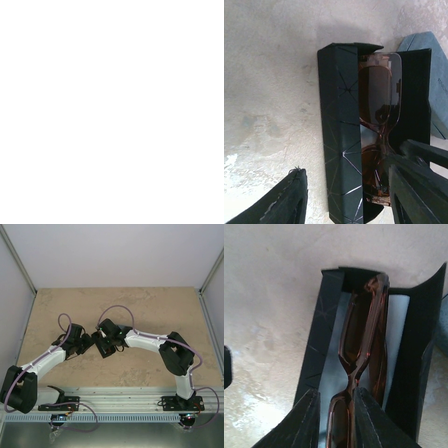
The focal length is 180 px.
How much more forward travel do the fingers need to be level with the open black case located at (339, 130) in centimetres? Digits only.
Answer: 5.3
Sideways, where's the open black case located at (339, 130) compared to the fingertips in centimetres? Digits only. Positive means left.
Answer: +0.6
